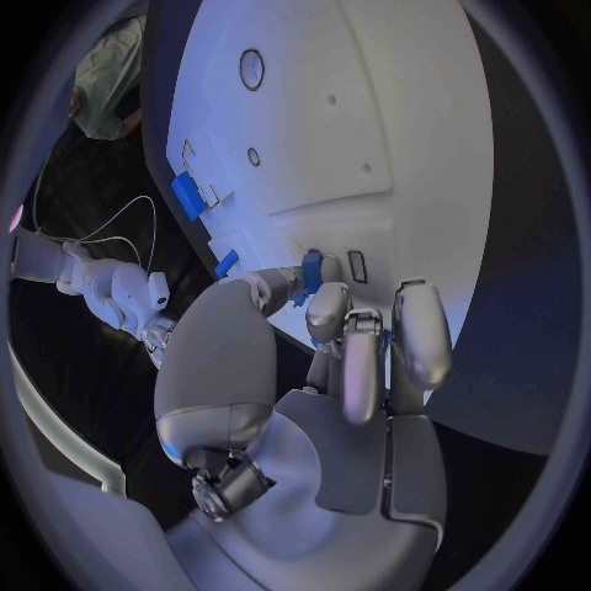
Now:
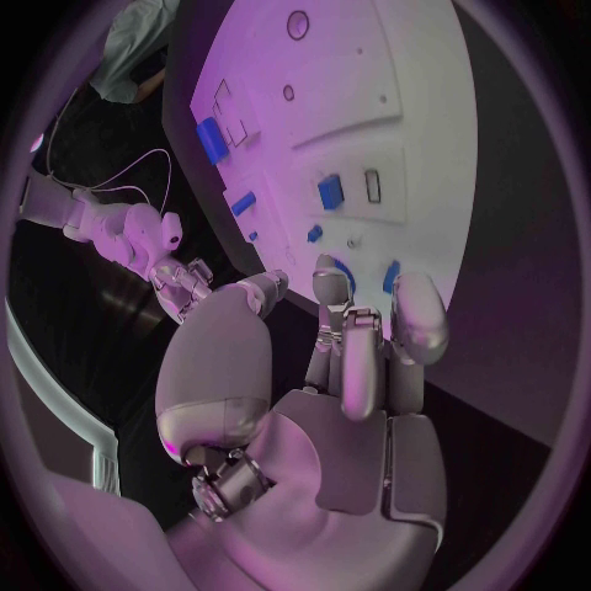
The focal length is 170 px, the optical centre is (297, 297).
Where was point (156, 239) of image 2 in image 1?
[144, 301]
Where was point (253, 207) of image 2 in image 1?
[237, 264]
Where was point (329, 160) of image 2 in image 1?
[308, 233]
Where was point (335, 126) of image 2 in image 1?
[310, 199]
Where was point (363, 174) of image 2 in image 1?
[346, 253]
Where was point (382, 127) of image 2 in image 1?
[368, 201]
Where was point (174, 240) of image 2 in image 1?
[161, 301]
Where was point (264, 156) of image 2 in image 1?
[241, 218]
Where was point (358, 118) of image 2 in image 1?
[338, 192]
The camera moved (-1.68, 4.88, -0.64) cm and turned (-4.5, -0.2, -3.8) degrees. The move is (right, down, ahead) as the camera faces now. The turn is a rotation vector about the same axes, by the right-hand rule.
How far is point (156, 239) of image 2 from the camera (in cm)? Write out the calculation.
In image 1: (144, 301)
Lens distortion: too large to triangulate
Estimated depth ≈ 22.9 cm
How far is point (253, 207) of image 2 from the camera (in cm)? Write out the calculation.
In image 1: (237, 264)
Lens distortion: too large to triangulate
Estimated depth ≈ 25.8 cm
